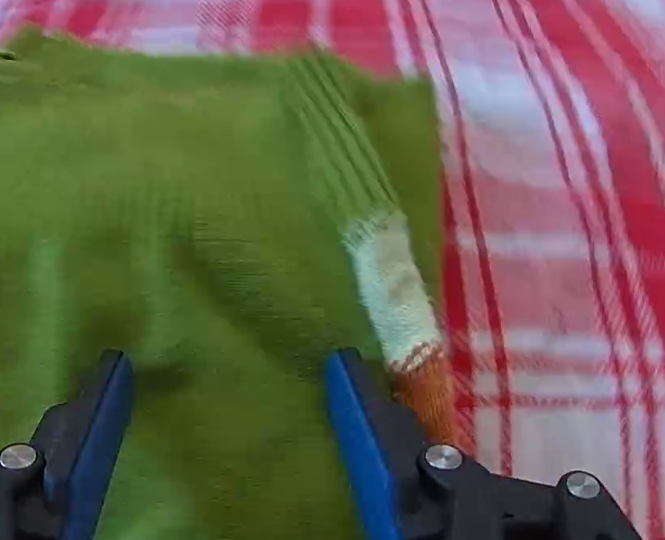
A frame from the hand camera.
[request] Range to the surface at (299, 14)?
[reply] The surface at (299, 14) sits about 24.9 cm away.
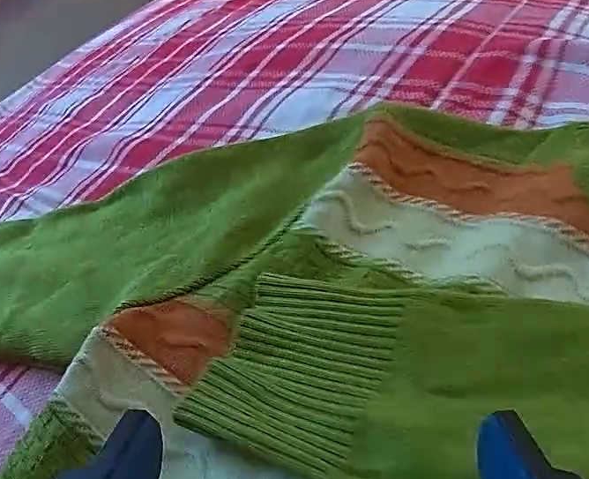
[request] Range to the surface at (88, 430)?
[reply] The surface at (88, 430) sits about 19.4 cm away.
